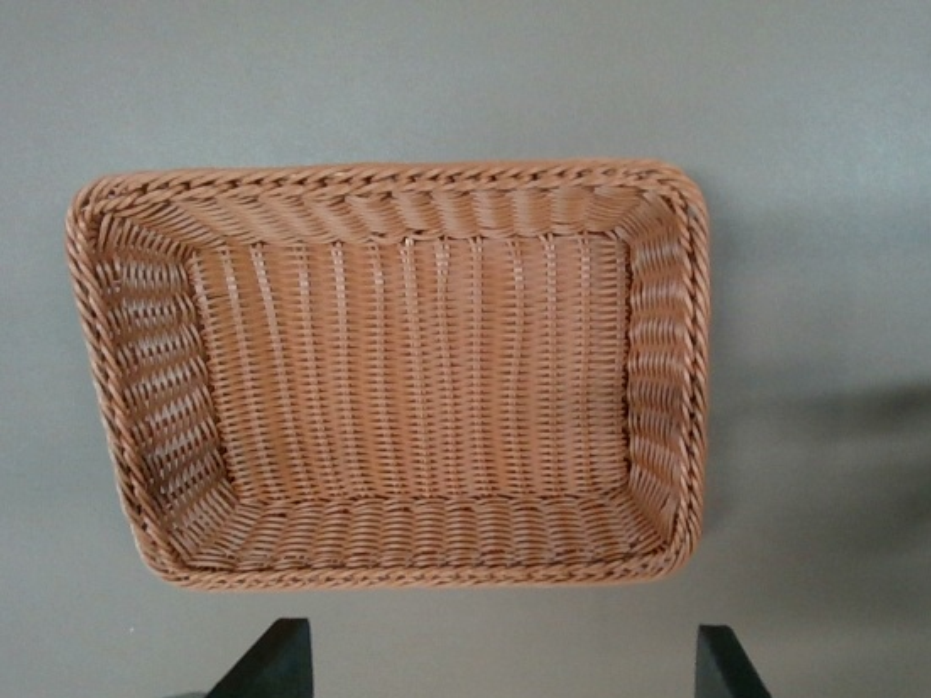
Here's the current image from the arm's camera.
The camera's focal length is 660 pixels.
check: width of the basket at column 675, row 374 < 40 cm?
yes
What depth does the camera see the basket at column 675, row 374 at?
about 38 cm
